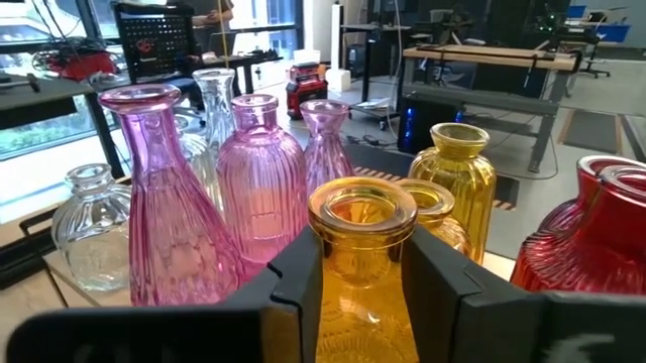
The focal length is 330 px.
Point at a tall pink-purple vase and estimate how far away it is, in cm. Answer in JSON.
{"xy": [260, 160], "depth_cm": 21.2}
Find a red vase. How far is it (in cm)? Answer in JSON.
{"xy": [581, 257], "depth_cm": 12.3}
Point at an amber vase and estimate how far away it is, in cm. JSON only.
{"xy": [361, 207], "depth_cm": 10.5}
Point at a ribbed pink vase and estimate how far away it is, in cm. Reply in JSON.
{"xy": [324, 112], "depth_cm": 25.0}
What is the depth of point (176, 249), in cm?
17.8
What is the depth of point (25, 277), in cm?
43.8
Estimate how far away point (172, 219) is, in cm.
17.5
